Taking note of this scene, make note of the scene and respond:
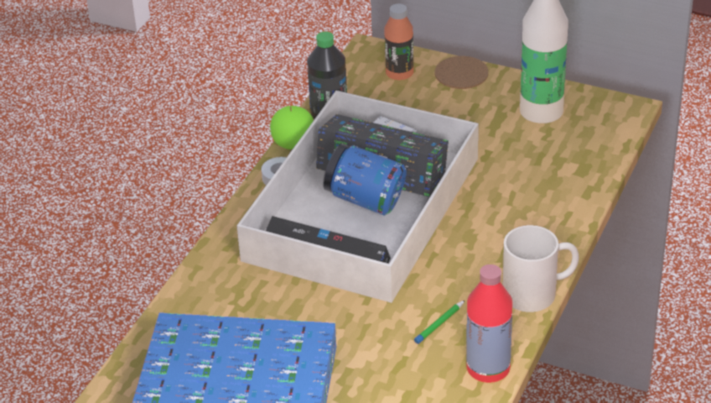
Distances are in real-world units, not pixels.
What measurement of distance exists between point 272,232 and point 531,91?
546 millimetres

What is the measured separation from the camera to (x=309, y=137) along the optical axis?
2.815 m

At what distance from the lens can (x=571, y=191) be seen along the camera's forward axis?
2777mm

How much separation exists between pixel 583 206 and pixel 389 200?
333mm

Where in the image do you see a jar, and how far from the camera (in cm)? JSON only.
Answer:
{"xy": [365, 179], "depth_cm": 265.0}

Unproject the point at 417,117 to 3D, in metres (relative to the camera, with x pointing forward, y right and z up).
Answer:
(2.846, 0.106, 0.141)

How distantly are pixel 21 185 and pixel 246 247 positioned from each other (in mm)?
1644

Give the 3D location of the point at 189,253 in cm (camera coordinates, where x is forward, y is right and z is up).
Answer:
(269.2, -26.5, -8.4)

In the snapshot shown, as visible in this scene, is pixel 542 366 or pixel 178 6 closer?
pixel 542 366

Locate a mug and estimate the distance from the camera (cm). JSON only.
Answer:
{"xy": [533, 267], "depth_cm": 250.4}

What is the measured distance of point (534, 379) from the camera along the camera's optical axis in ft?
11.775

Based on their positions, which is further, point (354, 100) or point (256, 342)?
point (354, 100)

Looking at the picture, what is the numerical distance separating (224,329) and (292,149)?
48.3 cm

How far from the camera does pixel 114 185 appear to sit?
163.00 inches

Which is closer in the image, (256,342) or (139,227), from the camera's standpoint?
(256,342)

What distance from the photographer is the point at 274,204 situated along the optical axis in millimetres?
2739

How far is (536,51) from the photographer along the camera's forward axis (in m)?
2.830

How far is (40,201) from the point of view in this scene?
410.6 cm

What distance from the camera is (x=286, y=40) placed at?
4595 millimetres
